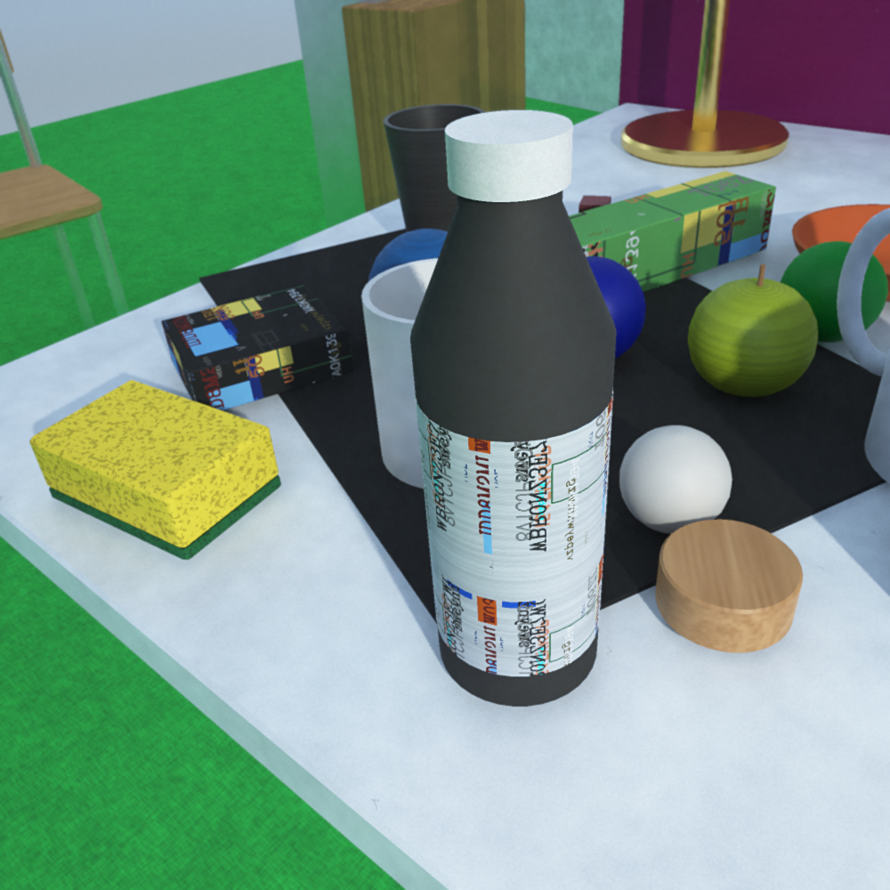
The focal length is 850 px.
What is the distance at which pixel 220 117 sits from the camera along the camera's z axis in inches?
171.62

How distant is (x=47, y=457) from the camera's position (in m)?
0.372

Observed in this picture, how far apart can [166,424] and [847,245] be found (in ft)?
1.148

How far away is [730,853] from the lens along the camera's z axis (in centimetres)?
23.6

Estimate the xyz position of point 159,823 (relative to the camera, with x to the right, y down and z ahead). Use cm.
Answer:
(-37.8, 50.2, 112.1)

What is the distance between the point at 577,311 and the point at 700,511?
0.458 feet

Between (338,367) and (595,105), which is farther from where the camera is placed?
(595,105)

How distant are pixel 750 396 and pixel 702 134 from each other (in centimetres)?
44.2

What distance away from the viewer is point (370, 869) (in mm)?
1052

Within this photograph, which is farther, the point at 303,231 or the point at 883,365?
the point at 303,231

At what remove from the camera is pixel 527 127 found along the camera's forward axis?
0.197m

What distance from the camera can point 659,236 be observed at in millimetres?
511

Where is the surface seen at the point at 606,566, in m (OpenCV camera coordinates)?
(0.063, 0.047, 0.329)

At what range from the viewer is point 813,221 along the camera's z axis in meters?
0.545

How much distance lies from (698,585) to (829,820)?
0.260 ft

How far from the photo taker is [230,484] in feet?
1.178
